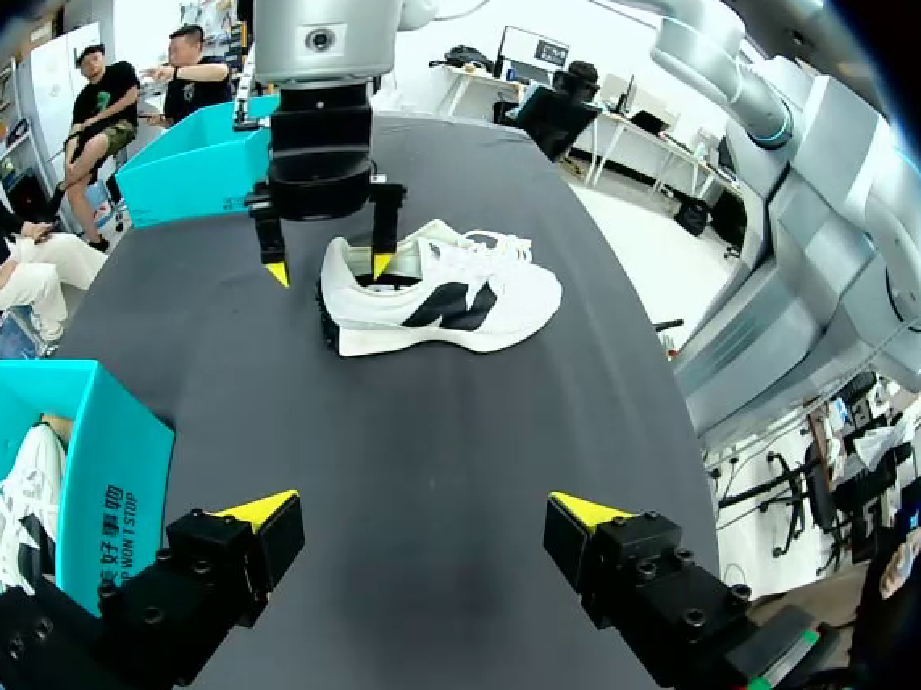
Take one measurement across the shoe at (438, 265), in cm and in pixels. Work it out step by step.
Real size ≈ 13.1 cm
Edges: (437, 220), (440, 340)
Size in the image = √((440 − 437)² + (340 − 220)²) = 120 px
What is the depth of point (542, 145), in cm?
197.9
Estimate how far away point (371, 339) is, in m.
0.353
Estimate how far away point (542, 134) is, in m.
1.872
